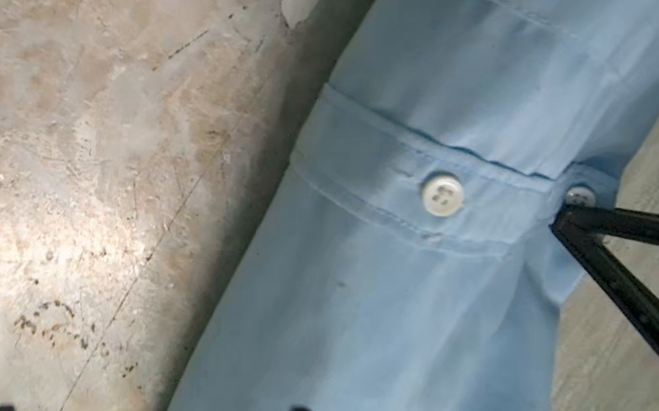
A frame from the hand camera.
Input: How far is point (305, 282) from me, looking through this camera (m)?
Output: 0.211 meters or so.
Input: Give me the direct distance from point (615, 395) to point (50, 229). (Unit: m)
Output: About 0.517 meters apart.
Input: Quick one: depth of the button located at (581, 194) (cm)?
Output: Around 30.3 centimeters.
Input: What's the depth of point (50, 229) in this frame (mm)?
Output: I'd say 173 millimeters.
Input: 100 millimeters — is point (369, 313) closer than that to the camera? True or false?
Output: False
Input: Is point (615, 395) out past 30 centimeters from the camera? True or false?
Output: True
